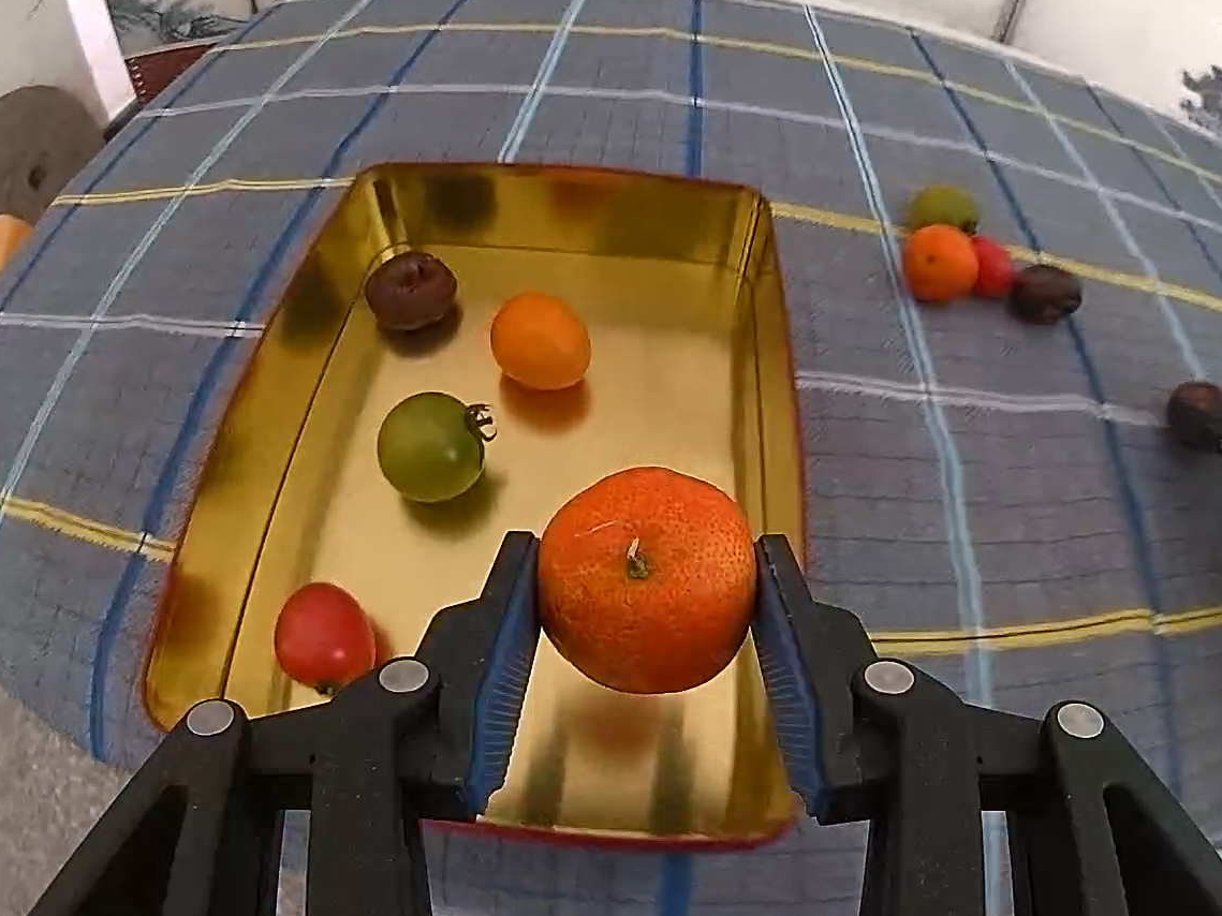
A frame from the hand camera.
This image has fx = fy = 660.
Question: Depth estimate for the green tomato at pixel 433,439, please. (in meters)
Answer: 0.200 meters.

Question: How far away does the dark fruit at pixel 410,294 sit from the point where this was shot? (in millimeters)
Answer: 252 millimeters.

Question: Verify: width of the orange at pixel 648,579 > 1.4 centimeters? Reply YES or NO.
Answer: YES.

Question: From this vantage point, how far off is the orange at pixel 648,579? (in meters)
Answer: 0.099 meters.

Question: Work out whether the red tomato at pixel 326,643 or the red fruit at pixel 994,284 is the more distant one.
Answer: The red fruit.

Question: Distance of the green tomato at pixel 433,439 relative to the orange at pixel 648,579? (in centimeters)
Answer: 12.2 centimeters.

